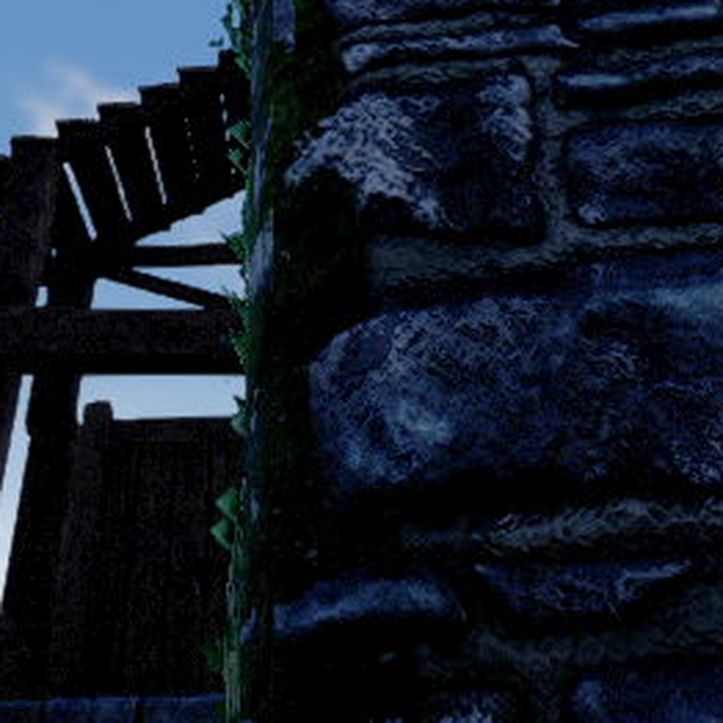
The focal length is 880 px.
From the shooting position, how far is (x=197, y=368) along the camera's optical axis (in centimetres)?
617

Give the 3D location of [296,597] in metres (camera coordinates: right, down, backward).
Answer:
(-0.14, 0.45, -1.85)

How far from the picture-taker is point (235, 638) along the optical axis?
2.22 m

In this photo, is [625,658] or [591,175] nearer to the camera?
[625,658]

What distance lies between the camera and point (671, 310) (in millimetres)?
1986

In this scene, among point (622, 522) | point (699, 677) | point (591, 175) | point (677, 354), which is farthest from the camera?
point (591, 175)

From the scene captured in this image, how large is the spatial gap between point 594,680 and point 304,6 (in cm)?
200

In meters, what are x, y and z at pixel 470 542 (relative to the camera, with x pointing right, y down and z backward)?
(0.20, 0.33, -1.78)

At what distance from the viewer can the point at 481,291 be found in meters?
2.04

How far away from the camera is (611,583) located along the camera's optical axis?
174 centimetres

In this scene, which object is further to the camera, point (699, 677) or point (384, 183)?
point (384, 183)

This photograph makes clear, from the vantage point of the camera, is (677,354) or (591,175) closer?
(677,354)

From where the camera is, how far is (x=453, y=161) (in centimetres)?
222

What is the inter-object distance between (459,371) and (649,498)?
0.44m

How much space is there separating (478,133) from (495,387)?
719 mm

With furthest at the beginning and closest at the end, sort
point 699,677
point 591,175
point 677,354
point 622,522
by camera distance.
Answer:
point 591,175 → point 677,354 → point 622,522 → point 699,677

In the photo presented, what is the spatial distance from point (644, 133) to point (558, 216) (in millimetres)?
346

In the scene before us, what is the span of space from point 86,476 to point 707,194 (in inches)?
154

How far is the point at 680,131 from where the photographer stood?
2.21 meters

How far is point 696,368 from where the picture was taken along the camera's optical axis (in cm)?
192

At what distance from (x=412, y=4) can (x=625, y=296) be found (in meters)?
1.12

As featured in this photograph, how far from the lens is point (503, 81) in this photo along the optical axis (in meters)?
2.33

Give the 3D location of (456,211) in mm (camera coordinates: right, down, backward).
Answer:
(228, -380, -2143)
